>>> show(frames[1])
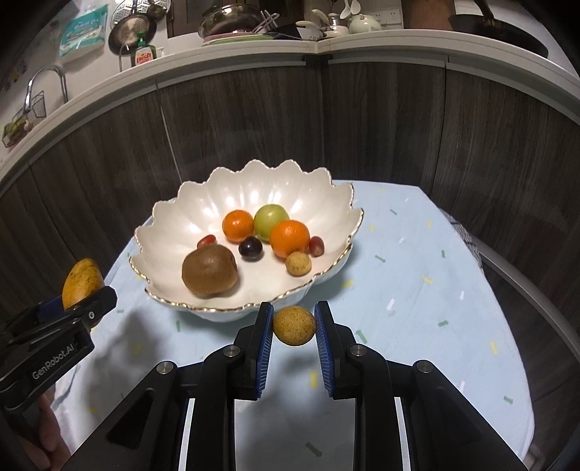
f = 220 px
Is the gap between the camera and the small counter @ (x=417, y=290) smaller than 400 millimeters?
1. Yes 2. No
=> 1. Yes
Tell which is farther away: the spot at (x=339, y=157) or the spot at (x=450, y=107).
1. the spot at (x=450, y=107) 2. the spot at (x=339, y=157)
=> 2. the spot at (x=339, y=157)
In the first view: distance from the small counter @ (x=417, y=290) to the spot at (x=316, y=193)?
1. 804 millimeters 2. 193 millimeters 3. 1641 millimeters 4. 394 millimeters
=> 2. 193 millimeters
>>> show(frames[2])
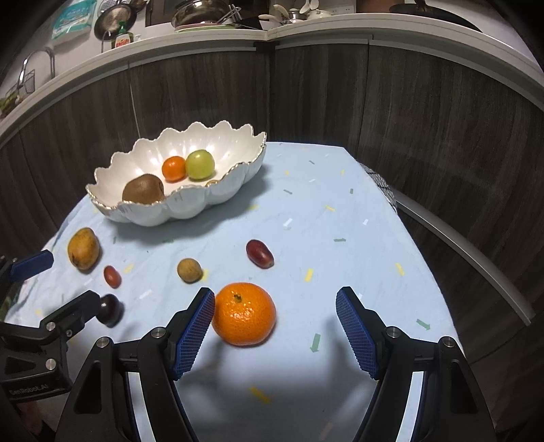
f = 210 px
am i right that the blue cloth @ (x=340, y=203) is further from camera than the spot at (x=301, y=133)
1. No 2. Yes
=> 1. No
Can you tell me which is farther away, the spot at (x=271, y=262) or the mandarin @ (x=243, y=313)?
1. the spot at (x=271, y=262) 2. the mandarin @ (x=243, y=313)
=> 1. the spot at (x=271, y=262)
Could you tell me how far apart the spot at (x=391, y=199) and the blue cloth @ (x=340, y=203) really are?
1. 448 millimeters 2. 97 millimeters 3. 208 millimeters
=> 2. 97 millimeters
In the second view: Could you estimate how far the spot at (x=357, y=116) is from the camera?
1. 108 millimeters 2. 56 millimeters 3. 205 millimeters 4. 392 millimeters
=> 4. 392 millimeters
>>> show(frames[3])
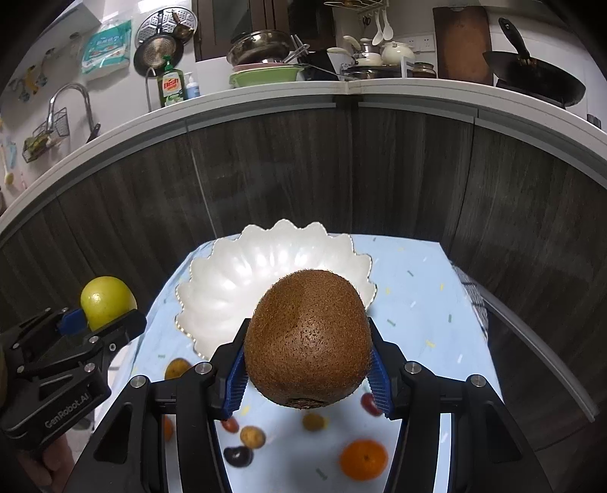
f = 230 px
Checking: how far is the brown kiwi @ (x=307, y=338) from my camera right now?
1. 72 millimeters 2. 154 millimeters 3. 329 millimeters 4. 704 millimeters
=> 1. 72 millimeters
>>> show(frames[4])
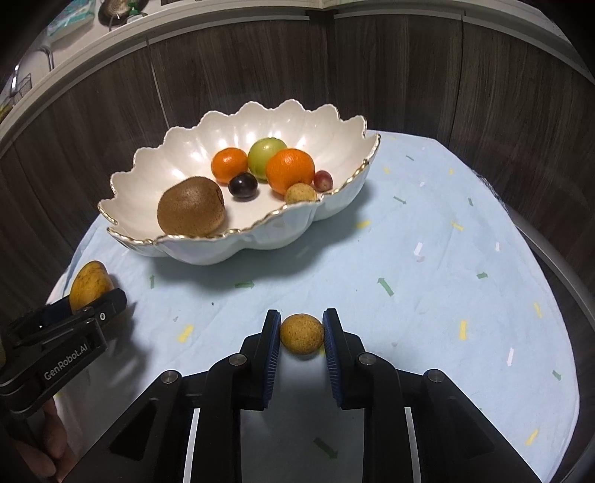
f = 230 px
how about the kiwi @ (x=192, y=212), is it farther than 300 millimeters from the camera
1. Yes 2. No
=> 2. No
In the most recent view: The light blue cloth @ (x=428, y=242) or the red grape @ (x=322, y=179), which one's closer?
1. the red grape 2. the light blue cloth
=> 2. the light blue cloth
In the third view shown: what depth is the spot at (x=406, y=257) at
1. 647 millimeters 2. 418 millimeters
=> 2. 418 millimeters
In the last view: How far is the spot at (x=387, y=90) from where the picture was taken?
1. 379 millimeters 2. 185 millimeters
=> 1. 379 millimeters
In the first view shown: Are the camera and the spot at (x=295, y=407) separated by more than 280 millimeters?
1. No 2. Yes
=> 1. No
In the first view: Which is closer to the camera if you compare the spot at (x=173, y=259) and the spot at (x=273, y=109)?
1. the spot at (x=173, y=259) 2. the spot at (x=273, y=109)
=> 1. the spot at (x=173, y=259)
